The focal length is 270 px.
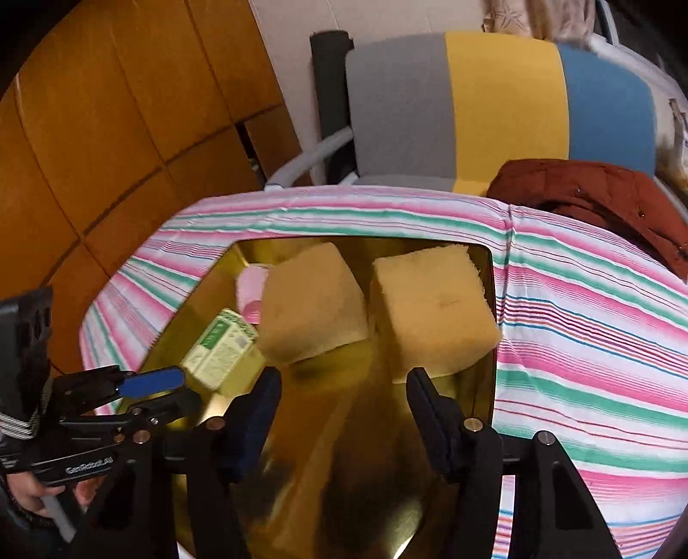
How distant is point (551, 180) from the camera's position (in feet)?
0.99

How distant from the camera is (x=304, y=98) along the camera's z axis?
1030mm

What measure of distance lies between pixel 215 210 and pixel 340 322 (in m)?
0.53

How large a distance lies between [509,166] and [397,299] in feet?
1.83

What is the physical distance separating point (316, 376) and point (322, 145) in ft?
2.53

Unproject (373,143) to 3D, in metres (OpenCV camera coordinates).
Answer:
(0.109, -0.553, 0.806)

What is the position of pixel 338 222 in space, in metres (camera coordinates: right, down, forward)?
(-0.006, -0.107, 0.349)

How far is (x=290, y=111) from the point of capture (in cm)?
111.9

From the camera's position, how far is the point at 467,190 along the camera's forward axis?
67.7 centimetres

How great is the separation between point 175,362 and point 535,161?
2.260ft

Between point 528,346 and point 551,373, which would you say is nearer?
point 551,373

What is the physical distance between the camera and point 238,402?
87 millimetres

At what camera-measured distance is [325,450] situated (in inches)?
6.37

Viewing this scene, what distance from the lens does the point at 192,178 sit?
31.54 inches

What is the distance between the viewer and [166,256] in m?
0.47

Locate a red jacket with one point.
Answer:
(602,197)

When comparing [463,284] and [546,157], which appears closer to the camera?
[463,284]

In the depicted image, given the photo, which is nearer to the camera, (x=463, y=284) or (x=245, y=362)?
(x=463, y=284)
